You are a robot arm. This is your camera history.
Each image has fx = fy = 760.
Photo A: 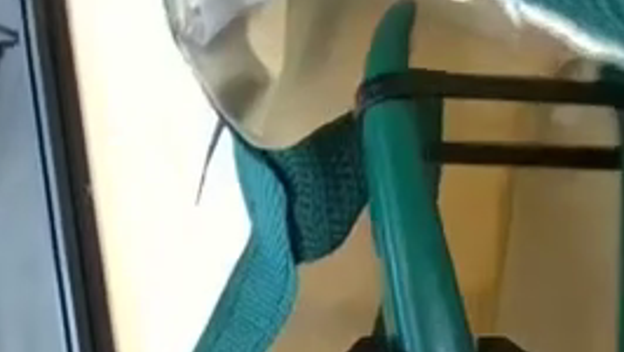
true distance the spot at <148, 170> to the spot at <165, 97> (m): 0.037
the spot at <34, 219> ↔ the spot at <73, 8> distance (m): 1.915
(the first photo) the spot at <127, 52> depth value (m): 0.396
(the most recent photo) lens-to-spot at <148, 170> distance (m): 0.383
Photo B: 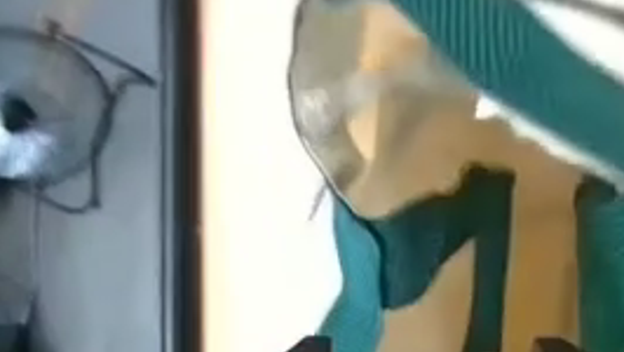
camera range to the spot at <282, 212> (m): 0.400
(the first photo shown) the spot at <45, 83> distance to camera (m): 0.433
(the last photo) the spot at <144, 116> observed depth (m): 2.362
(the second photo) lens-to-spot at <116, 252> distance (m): 2.390
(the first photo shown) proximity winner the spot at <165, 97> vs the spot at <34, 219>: spot at <165, 97>
